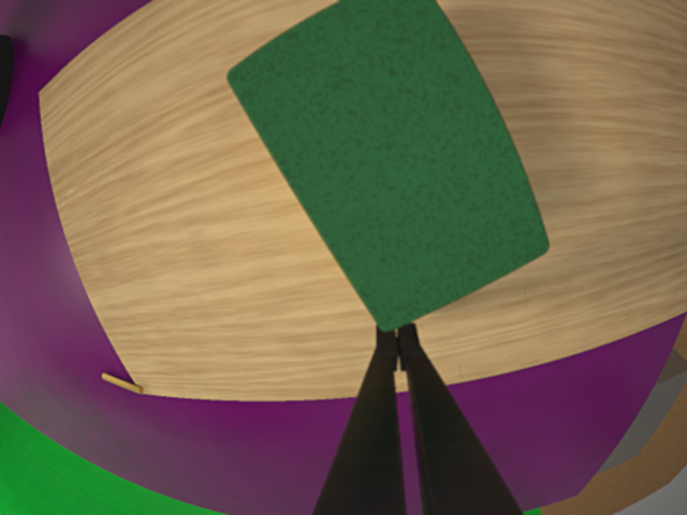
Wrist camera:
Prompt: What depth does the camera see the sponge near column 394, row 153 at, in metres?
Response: around 0.07 metres

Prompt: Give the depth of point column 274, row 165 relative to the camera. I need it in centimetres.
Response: around 12 centimetres

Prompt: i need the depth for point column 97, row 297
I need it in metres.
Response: around 0.16 metres

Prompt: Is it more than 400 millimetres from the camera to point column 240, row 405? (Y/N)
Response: N

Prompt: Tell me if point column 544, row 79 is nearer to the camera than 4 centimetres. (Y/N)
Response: N

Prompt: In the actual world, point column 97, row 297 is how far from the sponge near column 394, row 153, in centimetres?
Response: around 20 centimetres

